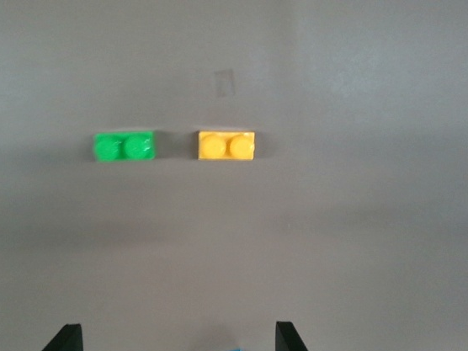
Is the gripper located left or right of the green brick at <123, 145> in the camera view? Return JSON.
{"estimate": "right"}

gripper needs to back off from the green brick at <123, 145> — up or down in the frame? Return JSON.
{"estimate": "down"}

